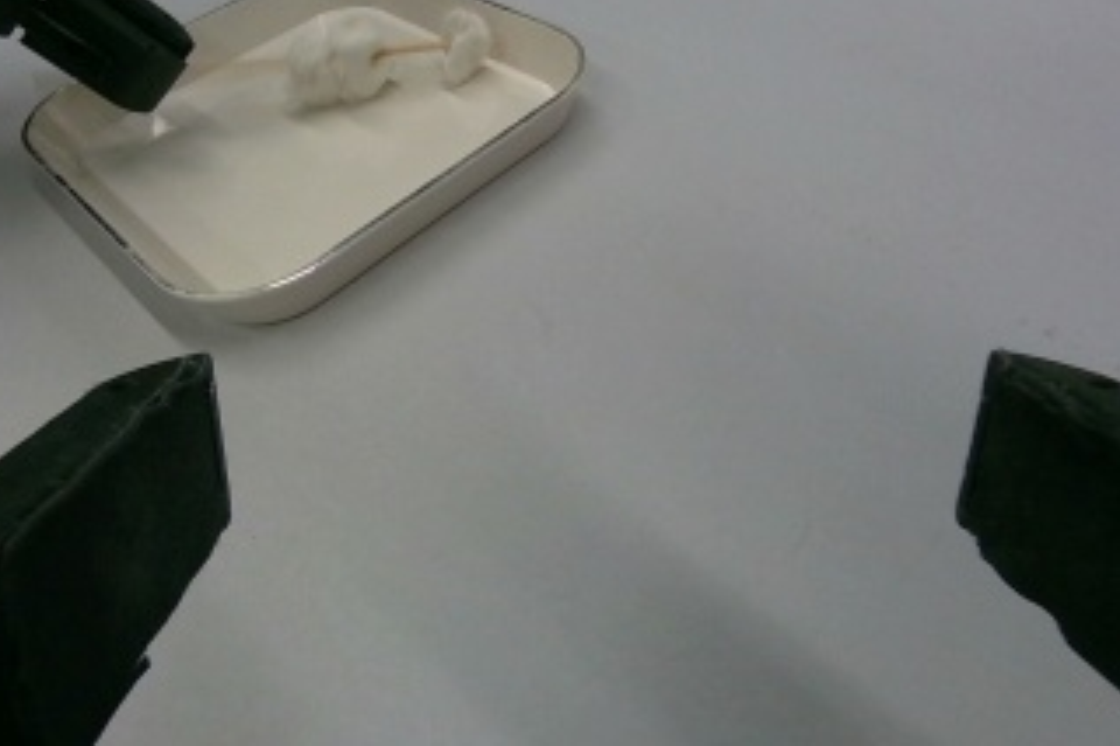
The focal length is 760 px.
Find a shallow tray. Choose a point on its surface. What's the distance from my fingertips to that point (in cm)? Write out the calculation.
Where the fingertips would meet: pixel (580, 369), depth ≈ 11.2 cm
Shallow tray: pixel (239, 197), depth ≈ 23.9 cm
Ahead = object depth − fingertip depth = 23.9 − 11.2 = 12.7 cm
Right of the fingertips ≈ -9.7 cm
Down from the fingertips ≈ -4.6 cm
Distance = √(ahead² + right² + down²) = √(12.7² + (-9.7)² + (-4.6)²) = 16.6 cm
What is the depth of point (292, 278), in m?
0.19
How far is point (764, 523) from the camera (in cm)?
15.3
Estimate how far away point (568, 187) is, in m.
0.23
